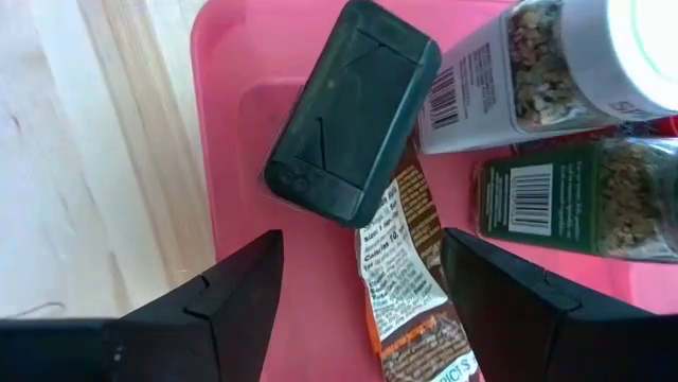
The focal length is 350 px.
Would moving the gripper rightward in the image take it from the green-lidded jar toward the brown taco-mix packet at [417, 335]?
no
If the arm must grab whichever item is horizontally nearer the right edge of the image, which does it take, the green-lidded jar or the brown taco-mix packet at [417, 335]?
the green-lidded jar
